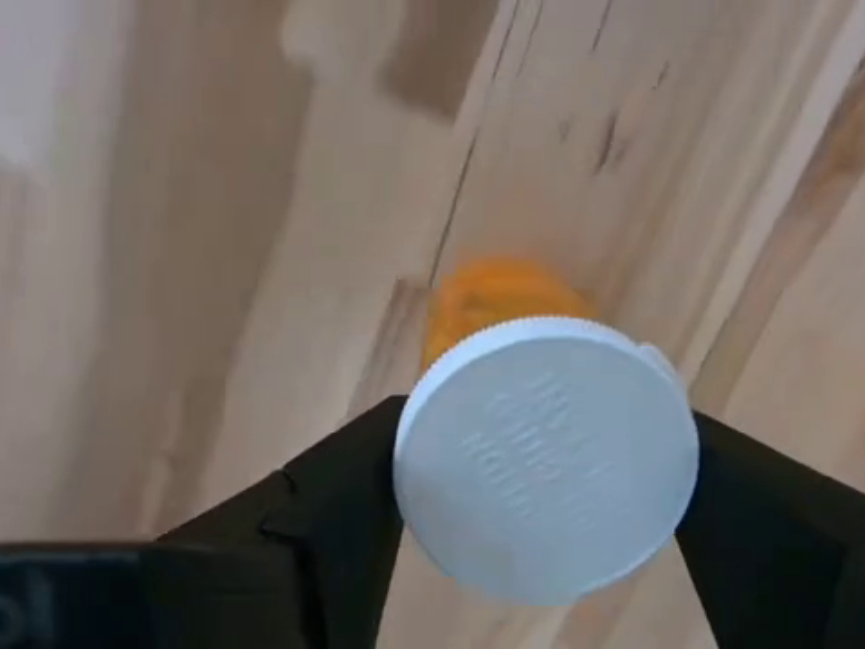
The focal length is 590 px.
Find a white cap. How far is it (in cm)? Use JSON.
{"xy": [546, 449], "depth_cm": 8.5}
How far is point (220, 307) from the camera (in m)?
0.150
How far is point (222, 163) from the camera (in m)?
0.140
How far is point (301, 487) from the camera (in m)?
0.071
